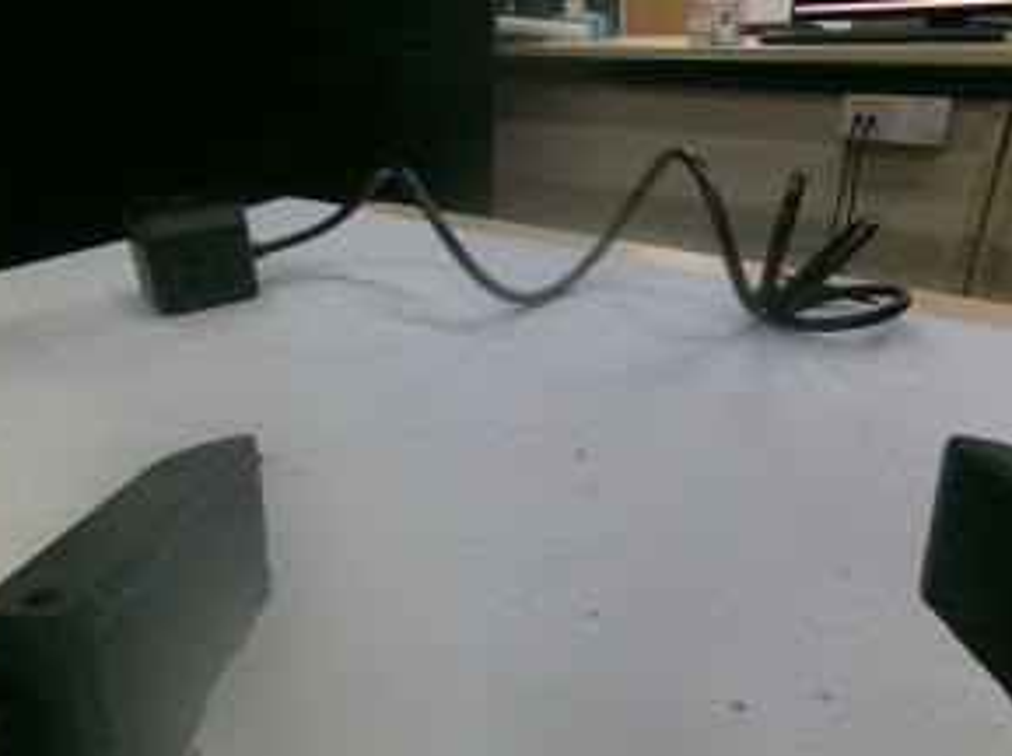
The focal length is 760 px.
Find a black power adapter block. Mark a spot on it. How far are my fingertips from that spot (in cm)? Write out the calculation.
Where the fingertips would meet: pixel (587, 463), depth ~ 11.2 cm
Black power adapter block: pixel (187, 232), depth ~ 42.1 cm
Forward = object depth - fingertip depth = 42.1 - 11.2 = 30.9 cm
Right of the fingertips ~ -19.8 cm
Down from the fingertips ~ -11.0 cm
Straight-line distance = sqrt(forward**2 + right**2 + down**2) = sqrt(30.9**2 + (-19.8)**2 + (-11.0)**2) = 38.3 cm
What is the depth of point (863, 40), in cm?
129.9
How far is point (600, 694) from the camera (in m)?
0.190
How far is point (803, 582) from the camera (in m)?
0.223
